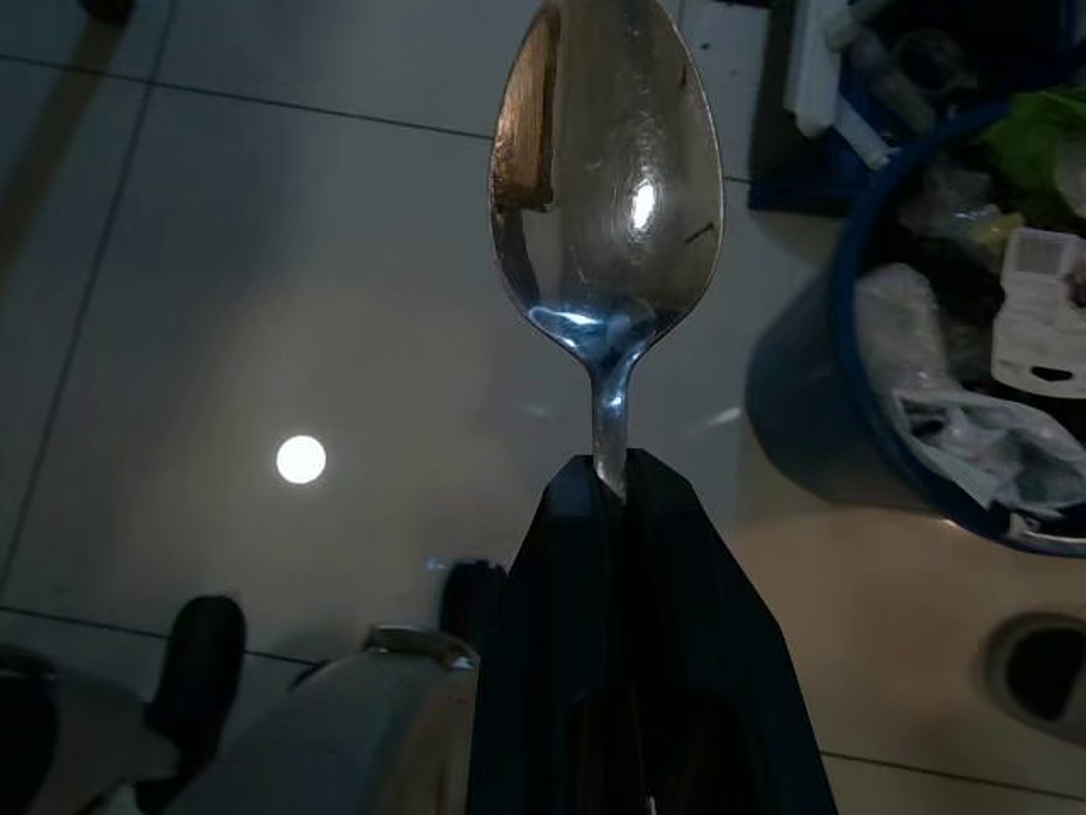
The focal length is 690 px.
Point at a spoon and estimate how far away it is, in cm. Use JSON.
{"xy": [606, 179], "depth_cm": 11.3}
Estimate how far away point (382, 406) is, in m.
0.659
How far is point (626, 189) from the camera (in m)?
0.113
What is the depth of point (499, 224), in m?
0.120
